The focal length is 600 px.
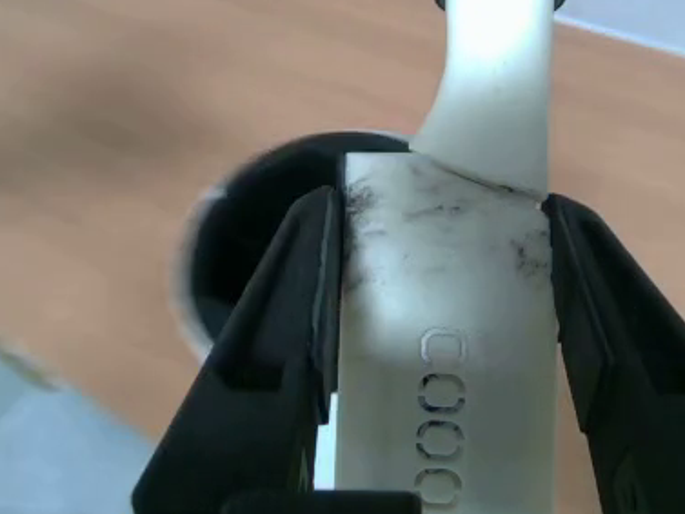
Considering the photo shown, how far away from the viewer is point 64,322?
0.543m

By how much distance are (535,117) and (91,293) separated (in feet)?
1.669

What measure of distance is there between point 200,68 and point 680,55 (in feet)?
1.882

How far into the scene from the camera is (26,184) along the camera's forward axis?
2.166 feet

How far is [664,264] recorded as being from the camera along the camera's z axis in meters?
0.497

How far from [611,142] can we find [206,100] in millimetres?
457

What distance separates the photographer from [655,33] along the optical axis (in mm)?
625

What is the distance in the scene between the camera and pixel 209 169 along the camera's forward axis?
0.633m

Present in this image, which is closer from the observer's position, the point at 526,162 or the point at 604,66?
the point at 526,162

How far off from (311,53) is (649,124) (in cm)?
40.9

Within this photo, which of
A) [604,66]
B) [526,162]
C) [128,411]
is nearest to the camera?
[526,162]

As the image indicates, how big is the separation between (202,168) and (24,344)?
0.232 m

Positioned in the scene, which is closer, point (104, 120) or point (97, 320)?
point (97, 320)

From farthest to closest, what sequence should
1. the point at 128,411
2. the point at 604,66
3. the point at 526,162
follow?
1. the point at 604,66
2. the point at 128,411
3. the point at 526,162

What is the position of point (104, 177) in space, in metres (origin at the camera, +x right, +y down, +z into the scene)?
(-0.250, -0.085, 0.650)

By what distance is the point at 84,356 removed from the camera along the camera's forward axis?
1.699ft

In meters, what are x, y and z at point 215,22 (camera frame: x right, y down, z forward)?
(-0.173, -0.321, 0.815)

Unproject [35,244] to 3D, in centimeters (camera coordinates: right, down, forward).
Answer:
(-29.5, -1.3, 60.4)

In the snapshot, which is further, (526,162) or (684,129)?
(684,129)

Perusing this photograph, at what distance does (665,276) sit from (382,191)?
45.1cm

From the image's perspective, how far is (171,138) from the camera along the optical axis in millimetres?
674

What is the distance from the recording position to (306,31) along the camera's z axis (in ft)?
2.544

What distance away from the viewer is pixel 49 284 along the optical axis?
571 millimetres
